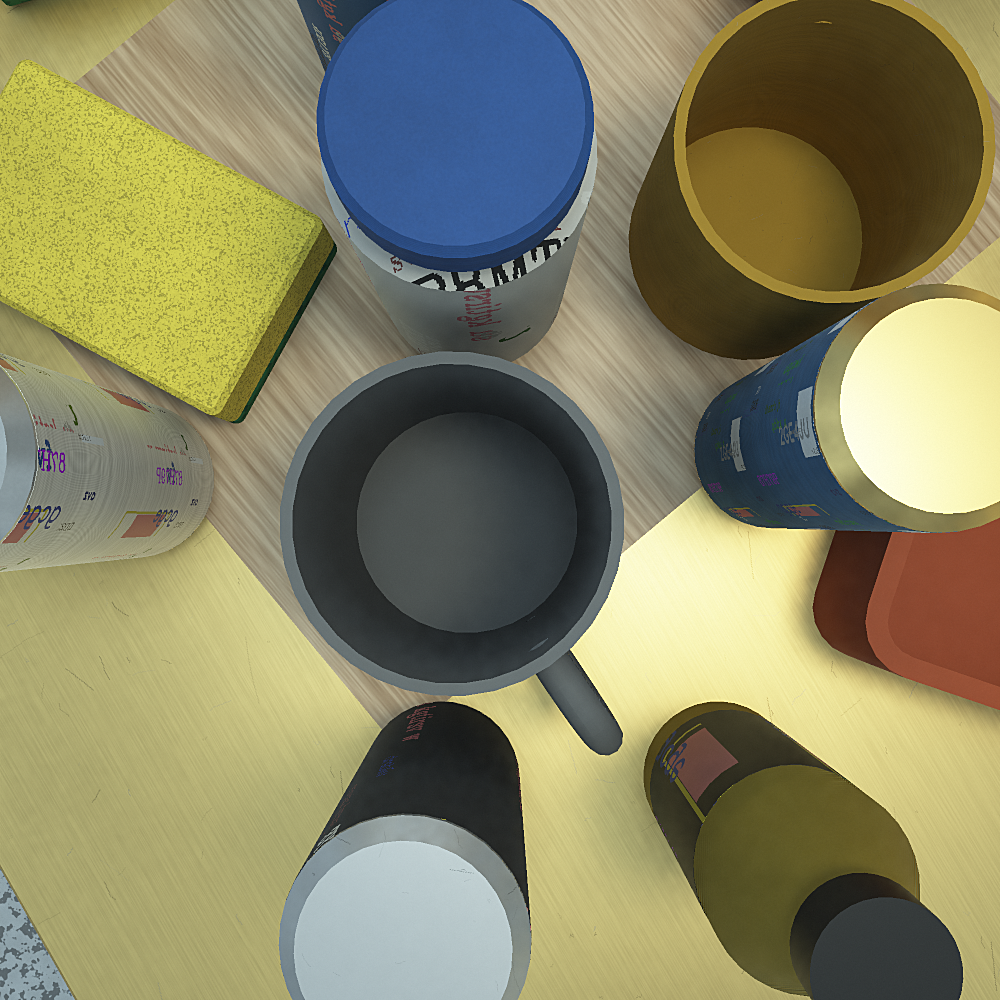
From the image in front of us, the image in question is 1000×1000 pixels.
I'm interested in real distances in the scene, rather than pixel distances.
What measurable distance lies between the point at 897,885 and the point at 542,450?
0.580 feet

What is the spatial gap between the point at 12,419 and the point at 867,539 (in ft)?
0.794

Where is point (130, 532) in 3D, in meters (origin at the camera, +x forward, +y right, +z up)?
(0.270, -0.105, -0.009)

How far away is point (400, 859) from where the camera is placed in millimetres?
196

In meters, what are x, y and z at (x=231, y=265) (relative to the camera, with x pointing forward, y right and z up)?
(0.303, -0.085, 0.075)

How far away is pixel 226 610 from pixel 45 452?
13.4cm

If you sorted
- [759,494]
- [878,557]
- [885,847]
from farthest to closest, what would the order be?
[878,557] > [759,494] > [885,847]

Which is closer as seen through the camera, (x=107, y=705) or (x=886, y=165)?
(x=886, y=165)

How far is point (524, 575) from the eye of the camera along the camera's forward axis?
12.88 inches

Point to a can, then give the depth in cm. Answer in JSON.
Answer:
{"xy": [417, 871], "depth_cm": 19.6}

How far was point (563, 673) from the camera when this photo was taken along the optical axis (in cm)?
23.9

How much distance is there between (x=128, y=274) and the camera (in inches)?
11.92

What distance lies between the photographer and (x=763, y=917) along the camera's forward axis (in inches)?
8.29

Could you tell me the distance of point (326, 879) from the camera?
196 mm

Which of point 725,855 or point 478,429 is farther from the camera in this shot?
point 478,429

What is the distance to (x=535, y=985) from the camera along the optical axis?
328 millimetres

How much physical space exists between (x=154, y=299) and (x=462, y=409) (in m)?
0.104

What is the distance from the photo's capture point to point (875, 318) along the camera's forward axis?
199 millimetres
